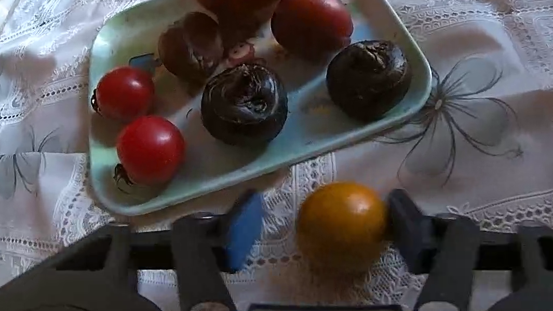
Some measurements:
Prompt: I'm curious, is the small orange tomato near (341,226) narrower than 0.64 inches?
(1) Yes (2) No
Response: 2

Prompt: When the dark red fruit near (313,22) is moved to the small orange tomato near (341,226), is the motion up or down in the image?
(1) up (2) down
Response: 2

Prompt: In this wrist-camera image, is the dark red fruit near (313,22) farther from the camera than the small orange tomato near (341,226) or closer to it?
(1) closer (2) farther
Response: 2

